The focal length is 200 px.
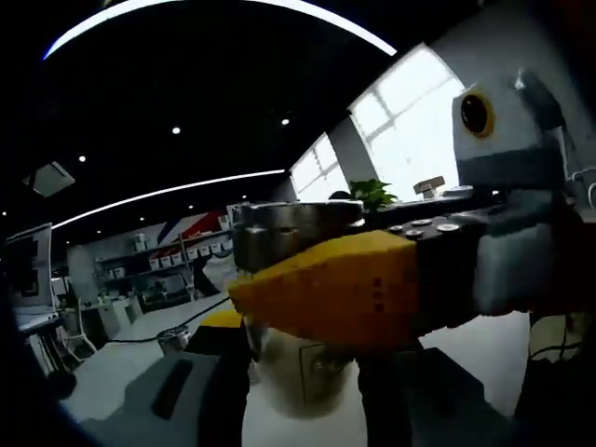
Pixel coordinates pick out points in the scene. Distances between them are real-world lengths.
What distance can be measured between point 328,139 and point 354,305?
357.0cm

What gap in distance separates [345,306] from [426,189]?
1.108 metres

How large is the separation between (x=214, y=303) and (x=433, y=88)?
2.826m

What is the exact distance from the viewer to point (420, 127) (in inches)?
73.30

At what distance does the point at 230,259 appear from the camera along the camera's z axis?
47.55 inches

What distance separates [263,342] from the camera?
0.258ft

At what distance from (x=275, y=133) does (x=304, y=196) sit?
162.7 centimetres

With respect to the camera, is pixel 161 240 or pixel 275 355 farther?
pixel 161 240

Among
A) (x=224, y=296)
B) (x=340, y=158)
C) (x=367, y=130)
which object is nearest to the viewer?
(x=224, y=296)

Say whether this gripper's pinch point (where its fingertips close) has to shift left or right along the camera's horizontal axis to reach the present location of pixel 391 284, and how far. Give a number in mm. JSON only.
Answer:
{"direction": "right", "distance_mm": 23}

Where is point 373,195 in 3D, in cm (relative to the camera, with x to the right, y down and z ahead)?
(33.4, -13.2, 89.1)

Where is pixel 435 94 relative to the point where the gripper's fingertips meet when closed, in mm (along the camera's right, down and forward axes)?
(1531, -1542, 1396)

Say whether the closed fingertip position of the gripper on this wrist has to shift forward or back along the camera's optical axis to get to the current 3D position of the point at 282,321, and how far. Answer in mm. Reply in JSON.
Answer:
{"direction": "back", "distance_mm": 76}

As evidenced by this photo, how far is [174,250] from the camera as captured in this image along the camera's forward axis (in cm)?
420.1

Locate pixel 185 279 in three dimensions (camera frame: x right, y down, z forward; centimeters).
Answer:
(-288.4, 139.5, 399.2)

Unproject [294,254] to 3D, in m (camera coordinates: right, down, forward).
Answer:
(-0.003, 0.010, 0.058)

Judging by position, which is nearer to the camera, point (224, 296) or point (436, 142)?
point (224, 296)

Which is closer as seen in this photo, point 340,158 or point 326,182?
point 340,158

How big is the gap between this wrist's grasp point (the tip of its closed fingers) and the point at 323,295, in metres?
0.087

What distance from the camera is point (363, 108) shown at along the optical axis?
2.494 metres

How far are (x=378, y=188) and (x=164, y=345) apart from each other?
1.013 m

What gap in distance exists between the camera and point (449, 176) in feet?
5.673

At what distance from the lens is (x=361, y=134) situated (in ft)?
8.704

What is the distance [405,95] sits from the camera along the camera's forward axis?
73.30 inches

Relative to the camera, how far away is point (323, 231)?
61 millimetres

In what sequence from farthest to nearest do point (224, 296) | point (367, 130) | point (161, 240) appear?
1. point (161, 240)
2. point (367, 130)
3. point (224, 296)

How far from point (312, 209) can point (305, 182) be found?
167.67 inches
